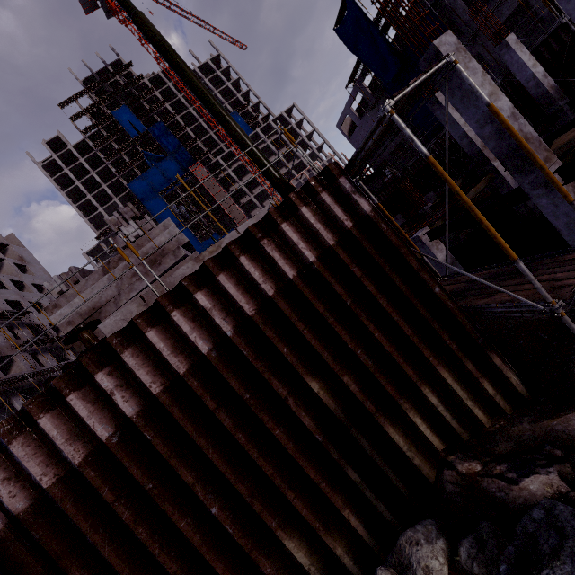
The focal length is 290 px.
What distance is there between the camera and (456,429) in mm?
5383

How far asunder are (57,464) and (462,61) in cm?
1139

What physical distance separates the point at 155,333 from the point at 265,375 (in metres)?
1.98

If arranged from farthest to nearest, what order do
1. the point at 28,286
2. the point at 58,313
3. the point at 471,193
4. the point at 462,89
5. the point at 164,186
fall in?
the point at 164,186 → the point at 28,286 → the point at 471,193 → the point at 58,313 → the point at 462,89

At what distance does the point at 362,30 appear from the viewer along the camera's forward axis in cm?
2773

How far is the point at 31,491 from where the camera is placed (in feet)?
14.5

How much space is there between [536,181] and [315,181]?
5.68 metres

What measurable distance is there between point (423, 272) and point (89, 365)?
6137 mm

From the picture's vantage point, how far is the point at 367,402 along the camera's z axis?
520 cm

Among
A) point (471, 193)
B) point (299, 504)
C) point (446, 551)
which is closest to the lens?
point (446, 551)

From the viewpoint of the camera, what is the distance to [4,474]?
14.3ft

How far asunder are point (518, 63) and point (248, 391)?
19.0 m

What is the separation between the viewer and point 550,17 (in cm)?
1933

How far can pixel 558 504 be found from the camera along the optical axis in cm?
370

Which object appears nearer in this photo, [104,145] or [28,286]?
[28,286]

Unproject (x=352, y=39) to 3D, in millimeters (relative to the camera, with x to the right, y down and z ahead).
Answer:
(6592, -25139, 29094)

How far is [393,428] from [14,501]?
6116mm

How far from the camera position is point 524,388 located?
5703 mm

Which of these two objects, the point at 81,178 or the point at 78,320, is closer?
the point at 78,320

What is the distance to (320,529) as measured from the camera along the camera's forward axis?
4848 millimetres

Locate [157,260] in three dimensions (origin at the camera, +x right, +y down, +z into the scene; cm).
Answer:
(-361, -76, 799)

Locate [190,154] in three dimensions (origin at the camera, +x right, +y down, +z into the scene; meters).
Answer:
(-23.20, -31.55, 68.44)

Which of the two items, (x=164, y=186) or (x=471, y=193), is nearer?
(x=471, y=193)
